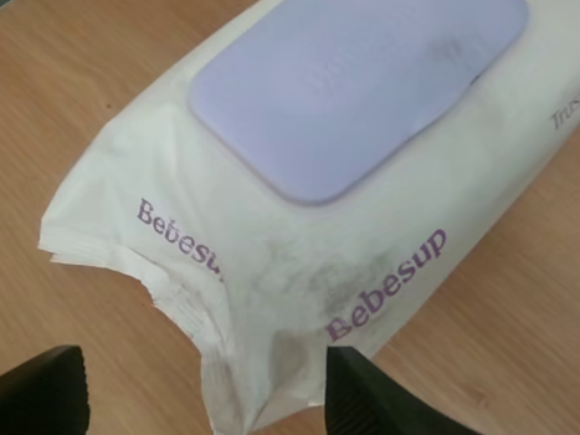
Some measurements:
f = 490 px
distant one of the surface at (545, 315), the surface at (359, 285): The surface at (545, 315)
distant one of the surface at (224, 60), the wipes pack near (261, 302): The surface at (224, 60)
distant one of the surface at (425, 358), the purple lid near (360, 67): The surface at (425, 358)
distant one of the surface at (393, 307), the surface at (473, 270): The surface at (473, 270)
the surface at (426, 36) camera range: 0.16 m
the wipes pack near (261, 302)–the purple lid near (360, 67) distance: 0.08 m
